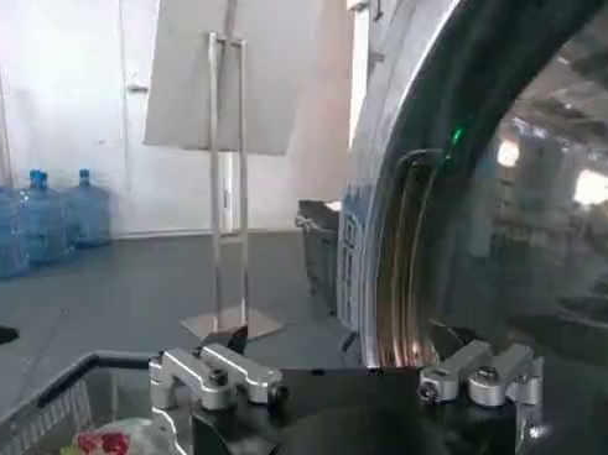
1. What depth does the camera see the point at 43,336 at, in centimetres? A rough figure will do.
152 cm
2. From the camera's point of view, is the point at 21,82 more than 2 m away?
Yes
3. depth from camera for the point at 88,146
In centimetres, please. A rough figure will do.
300 cm
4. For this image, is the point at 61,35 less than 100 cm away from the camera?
No
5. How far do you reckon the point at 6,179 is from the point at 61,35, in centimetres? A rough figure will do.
107 cm
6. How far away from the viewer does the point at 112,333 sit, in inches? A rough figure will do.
61 in
